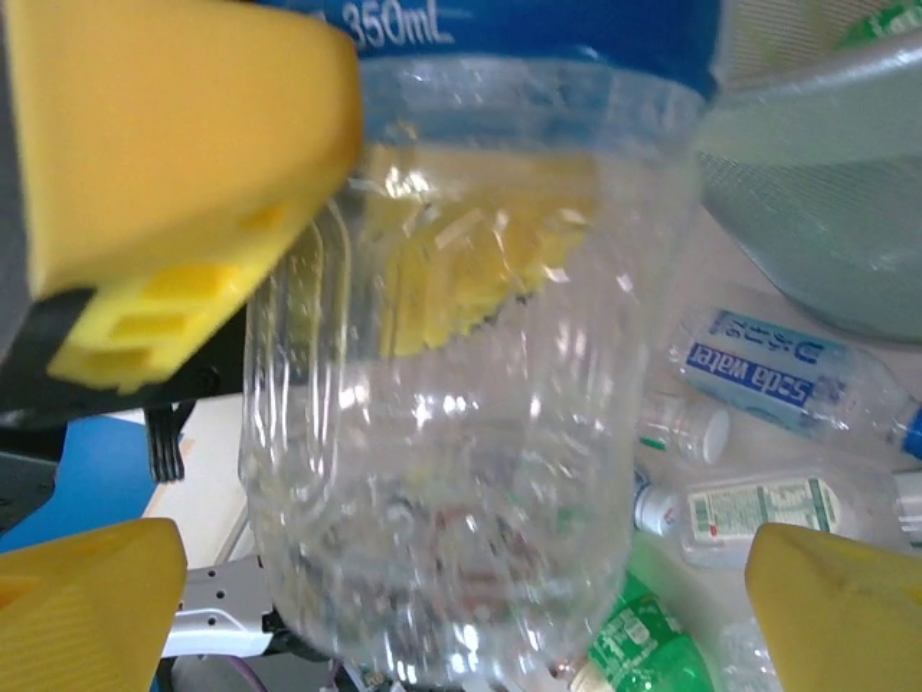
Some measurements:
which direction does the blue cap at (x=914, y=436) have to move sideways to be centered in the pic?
left
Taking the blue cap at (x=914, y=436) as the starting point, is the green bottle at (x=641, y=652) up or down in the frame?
down
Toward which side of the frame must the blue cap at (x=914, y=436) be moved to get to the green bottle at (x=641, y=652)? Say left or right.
left
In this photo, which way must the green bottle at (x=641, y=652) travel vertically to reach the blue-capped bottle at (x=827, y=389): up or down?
up
